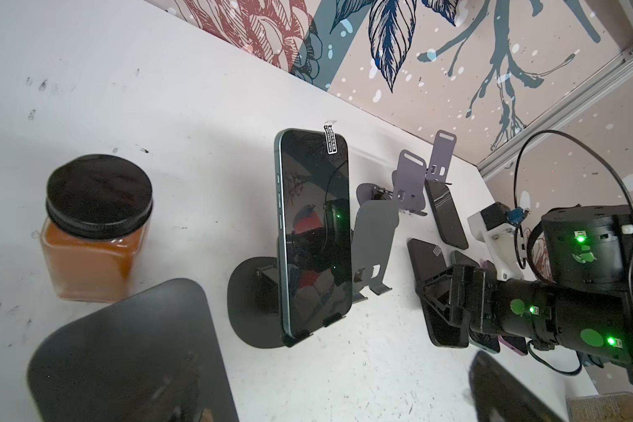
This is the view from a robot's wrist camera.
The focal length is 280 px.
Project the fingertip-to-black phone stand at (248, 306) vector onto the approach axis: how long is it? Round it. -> The black phone stand at (248, 306) is 0.13 m ahead.
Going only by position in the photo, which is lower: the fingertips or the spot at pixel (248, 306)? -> The fingertips are lower in the photo.
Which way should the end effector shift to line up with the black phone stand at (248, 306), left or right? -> My answer: left.
